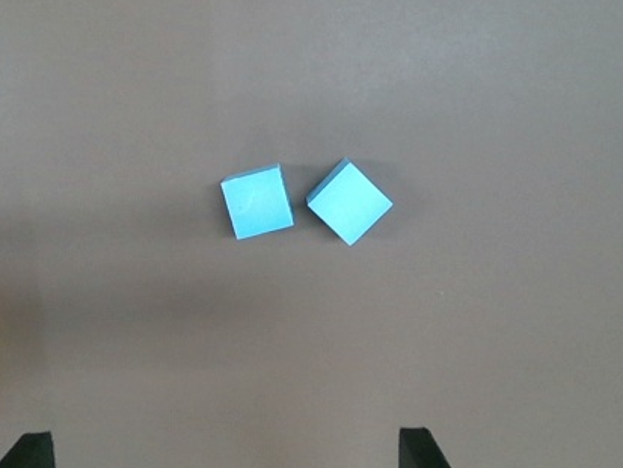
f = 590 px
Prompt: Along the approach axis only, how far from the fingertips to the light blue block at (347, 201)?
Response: 42.4 centimetres

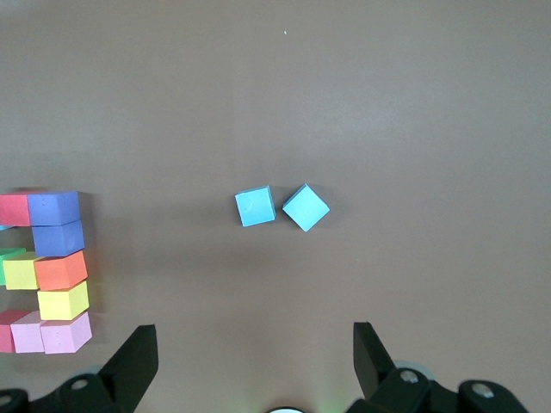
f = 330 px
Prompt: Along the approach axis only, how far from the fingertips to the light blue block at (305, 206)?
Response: 44.0 centimetres

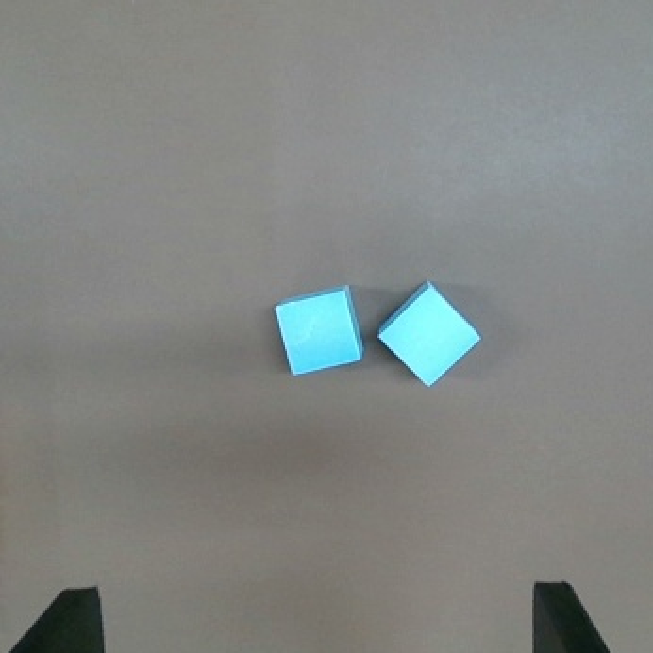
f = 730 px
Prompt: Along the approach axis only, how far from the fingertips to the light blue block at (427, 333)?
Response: 44.5 centimetres

